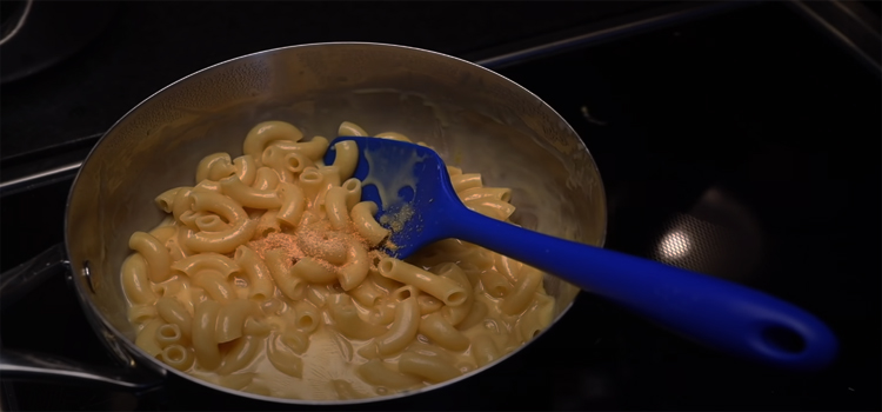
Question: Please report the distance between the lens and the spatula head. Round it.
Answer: Roughly 48 cm

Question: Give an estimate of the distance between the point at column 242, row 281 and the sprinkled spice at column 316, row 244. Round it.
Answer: Roughly 4 cm

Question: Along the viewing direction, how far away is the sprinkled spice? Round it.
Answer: Roughly 45 cm

